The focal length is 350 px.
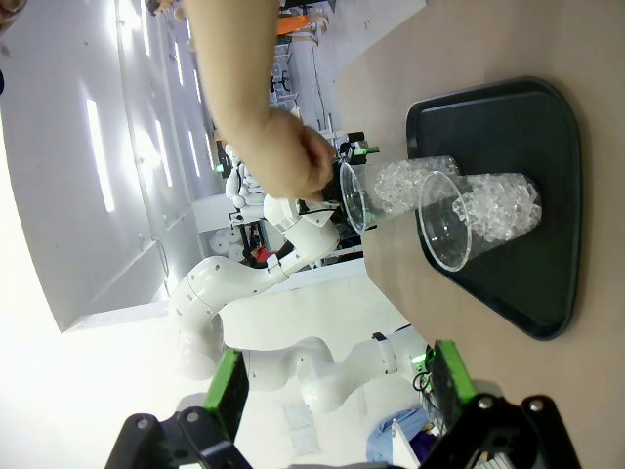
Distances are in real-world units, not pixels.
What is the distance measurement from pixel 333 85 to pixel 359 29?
1.33m

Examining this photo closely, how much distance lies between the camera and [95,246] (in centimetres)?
267.9

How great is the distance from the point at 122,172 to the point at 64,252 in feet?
4.92

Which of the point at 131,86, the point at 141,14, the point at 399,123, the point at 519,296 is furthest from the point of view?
the point at 141,14

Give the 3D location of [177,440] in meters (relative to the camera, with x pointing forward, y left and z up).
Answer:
(0.092, 0.042, -0.061)

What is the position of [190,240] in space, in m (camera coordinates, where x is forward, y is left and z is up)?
(5.468, 1.990, 0.078)

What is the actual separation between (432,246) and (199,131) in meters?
7.66

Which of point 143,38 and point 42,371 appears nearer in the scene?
point 42,371

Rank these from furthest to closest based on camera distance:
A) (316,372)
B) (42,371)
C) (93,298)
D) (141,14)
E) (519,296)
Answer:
(141,14)
(93,298)
(42,371)
(316,372)
(519,296)

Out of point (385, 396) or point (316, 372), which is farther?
point (385, 396)

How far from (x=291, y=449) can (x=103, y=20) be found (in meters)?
4.79

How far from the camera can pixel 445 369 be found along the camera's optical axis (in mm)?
113

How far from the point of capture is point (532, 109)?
0.27 metres

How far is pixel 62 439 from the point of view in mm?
2042

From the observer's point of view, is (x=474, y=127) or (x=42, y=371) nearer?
(x=474, y=127)

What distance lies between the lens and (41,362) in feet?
6.33

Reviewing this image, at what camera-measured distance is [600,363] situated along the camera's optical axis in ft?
0.77

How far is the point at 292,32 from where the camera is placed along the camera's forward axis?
407.3 centimetres

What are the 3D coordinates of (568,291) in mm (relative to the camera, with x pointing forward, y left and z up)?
(265, -240, -43)

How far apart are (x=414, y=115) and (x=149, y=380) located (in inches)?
88.41

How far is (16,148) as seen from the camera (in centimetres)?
170.8

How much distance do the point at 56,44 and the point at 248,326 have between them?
2935 mm

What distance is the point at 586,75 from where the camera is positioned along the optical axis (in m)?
0.19
